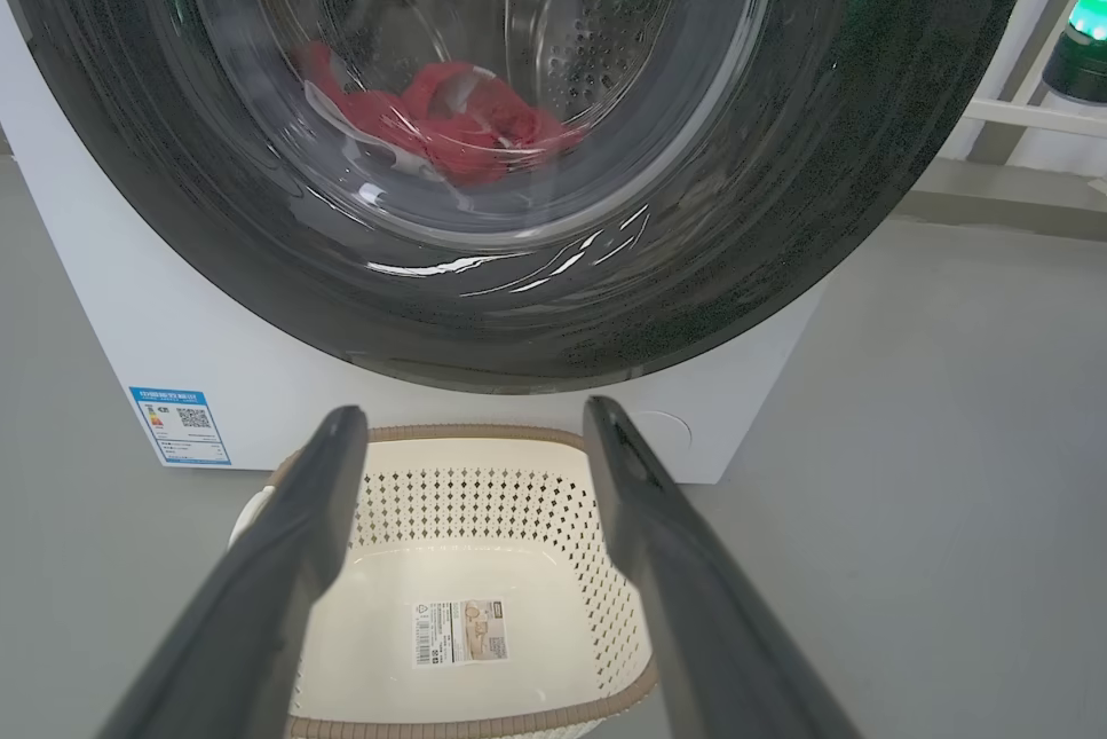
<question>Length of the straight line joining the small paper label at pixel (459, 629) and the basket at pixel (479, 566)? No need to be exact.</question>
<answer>0.06 m</answer>
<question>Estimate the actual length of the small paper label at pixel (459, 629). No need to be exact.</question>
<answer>0.08 m</answer>
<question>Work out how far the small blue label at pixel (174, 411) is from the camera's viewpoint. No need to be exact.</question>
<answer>0.49 m</answer>
